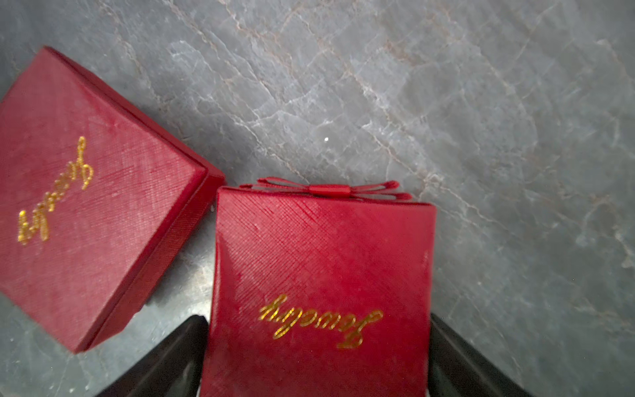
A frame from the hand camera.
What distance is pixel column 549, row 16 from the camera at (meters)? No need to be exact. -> 0.12 meters
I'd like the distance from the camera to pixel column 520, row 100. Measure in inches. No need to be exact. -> 5 inches
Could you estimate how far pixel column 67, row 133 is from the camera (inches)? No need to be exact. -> 4 inches
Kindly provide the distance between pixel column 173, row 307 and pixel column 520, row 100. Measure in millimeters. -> 216 millimeters
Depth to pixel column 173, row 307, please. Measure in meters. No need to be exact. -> 0.12 meters
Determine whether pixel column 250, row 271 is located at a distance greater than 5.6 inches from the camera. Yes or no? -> no
